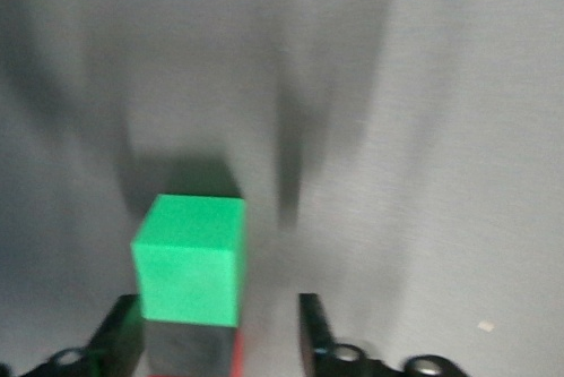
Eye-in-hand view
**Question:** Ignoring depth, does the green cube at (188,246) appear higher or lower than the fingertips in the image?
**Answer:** higher

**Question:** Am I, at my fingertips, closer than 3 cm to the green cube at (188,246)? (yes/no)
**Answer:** no

